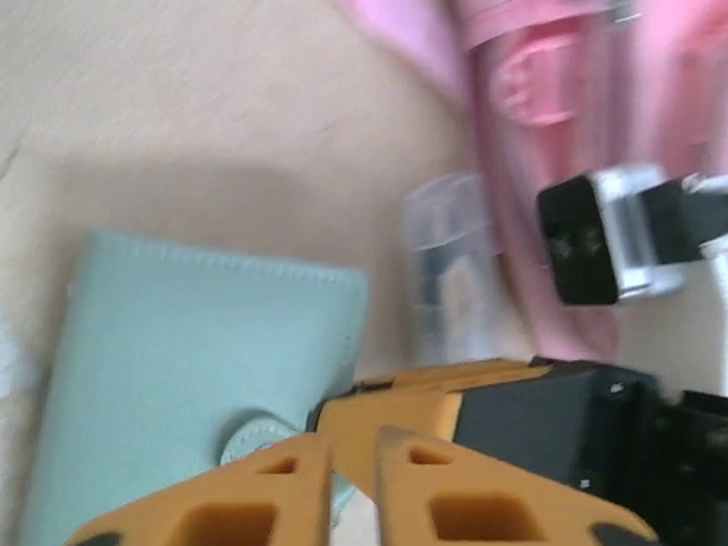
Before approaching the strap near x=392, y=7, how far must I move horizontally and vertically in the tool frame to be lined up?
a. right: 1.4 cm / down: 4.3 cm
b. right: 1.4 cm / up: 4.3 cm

b

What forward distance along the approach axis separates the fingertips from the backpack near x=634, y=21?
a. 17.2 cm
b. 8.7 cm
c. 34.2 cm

a

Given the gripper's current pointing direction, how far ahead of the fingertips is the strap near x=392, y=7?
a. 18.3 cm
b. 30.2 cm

a

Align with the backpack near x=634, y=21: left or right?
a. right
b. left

a

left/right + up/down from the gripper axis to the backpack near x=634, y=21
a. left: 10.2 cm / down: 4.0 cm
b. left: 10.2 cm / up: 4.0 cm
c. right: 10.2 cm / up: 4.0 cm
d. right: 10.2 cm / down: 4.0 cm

c

